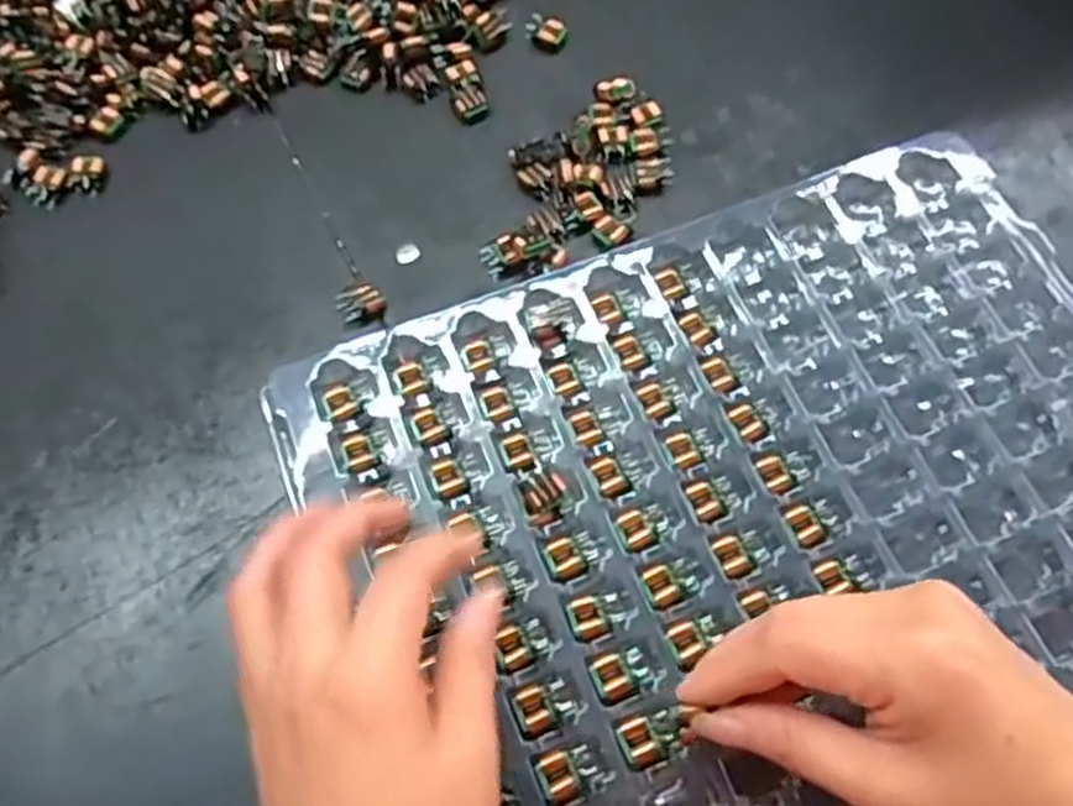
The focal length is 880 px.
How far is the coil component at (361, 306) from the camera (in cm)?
40.0
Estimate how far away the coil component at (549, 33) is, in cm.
46.4
